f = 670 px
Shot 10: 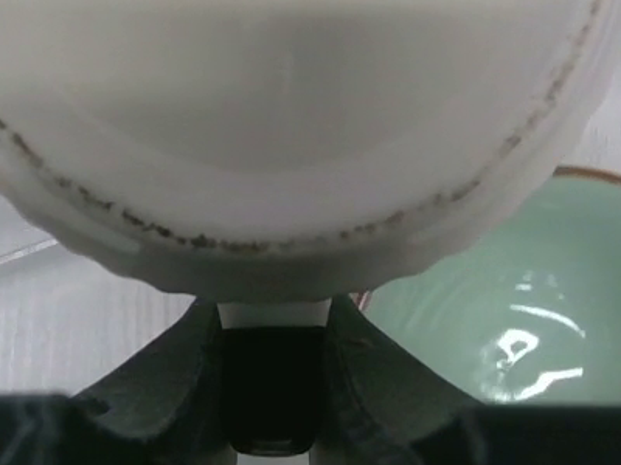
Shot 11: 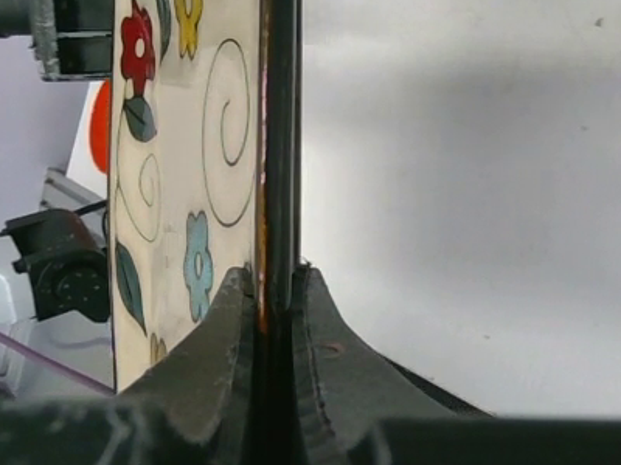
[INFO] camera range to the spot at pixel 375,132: 49.1 cm
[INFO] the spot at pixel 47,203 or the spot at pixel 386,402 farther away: the spot at pixel 47,203
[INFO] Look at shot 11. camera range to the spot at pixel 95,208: 74.8 cm
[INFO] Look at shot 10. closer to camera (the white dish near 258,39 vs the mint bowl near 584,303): the white dish
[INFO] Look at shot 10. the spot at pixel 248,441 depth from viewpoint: 11.0 cm
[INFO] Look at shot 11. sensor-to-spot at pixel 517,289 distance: 40.0 cm
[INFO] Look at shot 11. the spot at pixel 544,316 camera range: 38.8 cm
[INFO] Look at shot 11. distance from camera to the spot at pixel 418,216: 45.5 cm
